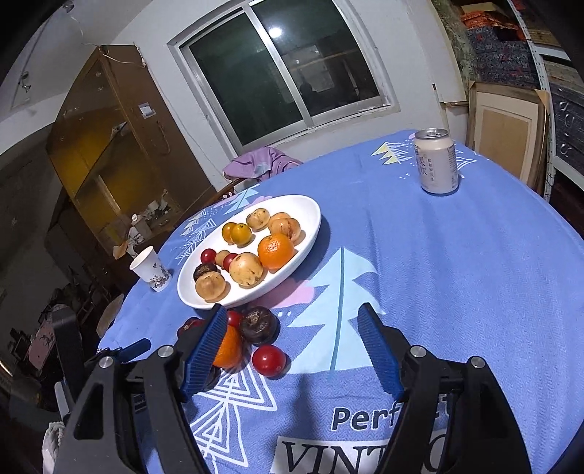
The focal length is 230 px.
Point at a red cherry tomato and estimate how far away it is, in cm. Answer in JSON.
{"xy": [268, 359], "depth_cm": 17.6}
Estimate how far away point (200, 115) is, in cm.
122.6
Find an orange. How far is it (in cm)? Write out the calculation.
Pixel: (274, 249)
Edges: (261, 262), (289, 238)
Size in pixels = sqrt((289 - 261)^2 + (262 - 238)^2) = 37 px
Physical size ≈ 4.6 cm
Depth = focal length * physical size / size in pixels = 230 * 4.6 / 37 = 28.6 cm
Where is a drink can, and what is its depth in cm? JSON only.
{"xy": [433, 143], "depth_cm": 23.7}
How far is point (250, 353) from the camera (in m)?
0.218
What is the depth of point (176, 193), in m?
1.210
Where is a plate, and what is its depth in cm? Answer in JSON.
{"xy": [301, 208], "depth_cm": 36.9}
